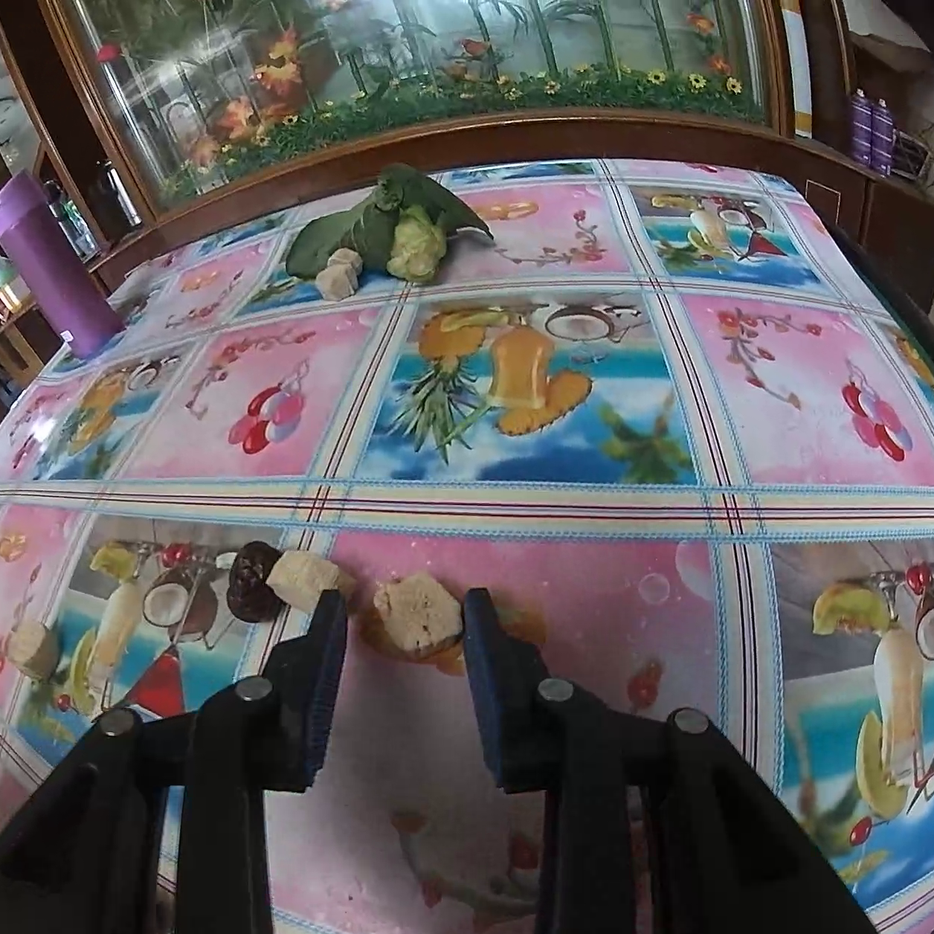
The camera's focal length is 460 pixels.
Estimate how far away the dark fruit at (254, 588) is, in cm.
14.6
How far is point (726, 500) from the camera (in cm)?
12.3
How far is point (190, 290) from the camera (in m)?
0.38
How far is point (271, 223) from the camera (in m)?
0.39
